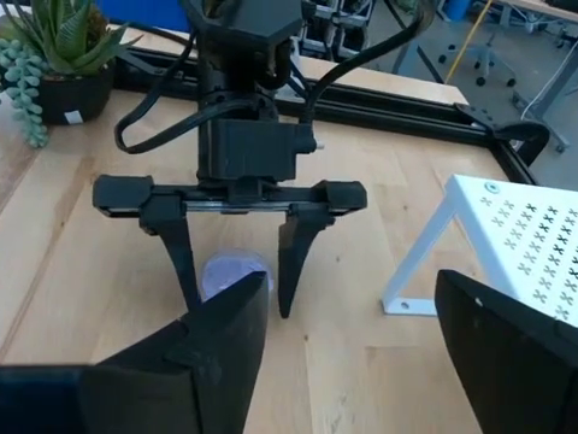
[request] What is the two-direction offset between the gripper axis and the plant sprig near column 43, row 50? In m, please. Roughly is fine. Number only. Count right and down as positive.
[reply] [-0.23, -0.08]
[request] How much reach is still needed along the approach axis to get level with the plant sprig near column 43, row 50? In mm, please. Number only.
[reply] 251
